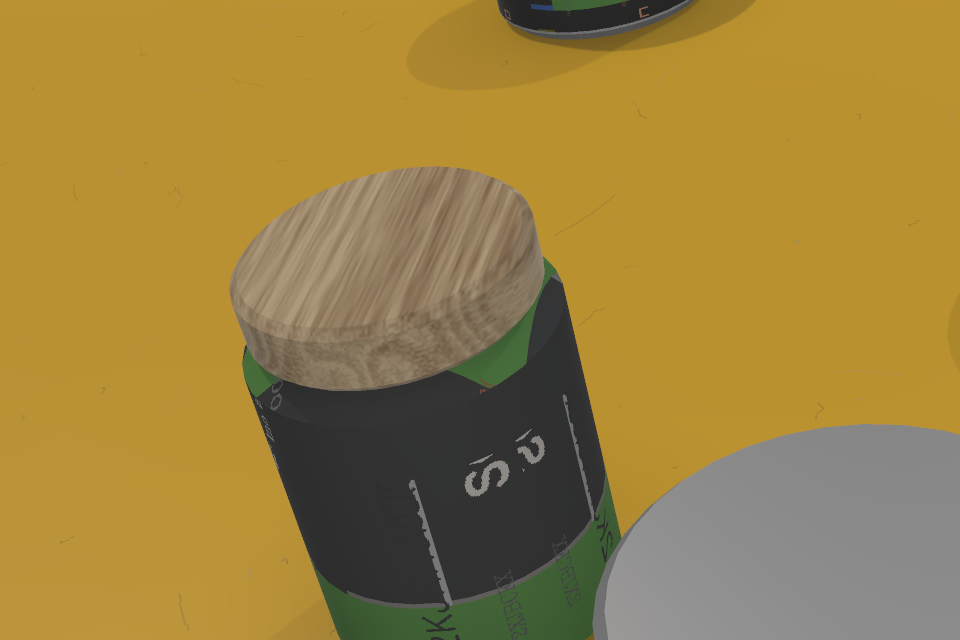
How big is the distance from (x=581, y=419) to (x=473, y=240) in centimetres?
4.7

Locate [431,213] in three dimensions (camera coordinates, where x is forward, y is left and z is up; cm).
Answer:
(34.7, 1.0, 2.2)

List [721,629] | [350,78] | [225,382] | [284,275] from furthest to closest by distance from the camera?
[350,78] > [225,382] > [284,275] > [721,629]

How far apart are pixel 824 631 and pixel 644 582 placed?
2.6 cm

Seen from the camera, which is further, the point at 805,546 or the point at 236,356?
the point at 236,356

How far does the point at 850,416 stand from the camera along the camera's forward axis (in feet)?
1.382

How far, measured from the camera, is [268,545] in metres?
0.429

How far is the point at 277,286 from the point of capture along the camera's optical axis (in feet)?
1.105

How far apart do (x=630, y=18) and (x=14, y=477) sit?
0.281 m

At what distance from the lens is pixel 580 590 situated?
1.191 ft

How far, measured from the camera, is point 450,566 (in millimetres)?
345

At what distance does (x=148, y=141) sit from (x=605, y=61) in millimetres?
174

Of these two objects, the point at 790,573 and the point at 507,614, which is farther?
the point at 507,614

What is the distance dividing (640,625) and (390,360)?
4.24 inches

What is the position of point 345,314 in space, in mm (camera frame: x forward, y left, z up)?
(323, 25, 1)

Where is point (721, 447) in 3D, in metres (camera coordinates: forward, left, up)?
(0.422, -0.059, -0.031)

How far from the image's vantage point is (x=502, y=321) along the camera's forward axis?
328mm

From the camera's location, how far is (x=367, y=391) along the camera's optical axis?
0.327 m

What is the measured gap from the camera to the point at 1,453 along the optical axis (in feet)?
1.610

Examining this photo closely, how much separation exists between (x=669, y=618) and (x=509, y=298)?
4.46 inches

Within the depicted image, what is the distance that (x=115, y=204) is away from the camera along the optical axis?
1.992ft

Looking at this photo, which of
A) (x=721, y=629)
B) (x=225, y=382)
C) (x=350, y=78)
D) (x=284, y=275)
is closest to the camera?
(x=721, y=629)

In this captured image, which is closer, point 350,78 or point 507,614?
point 507,614
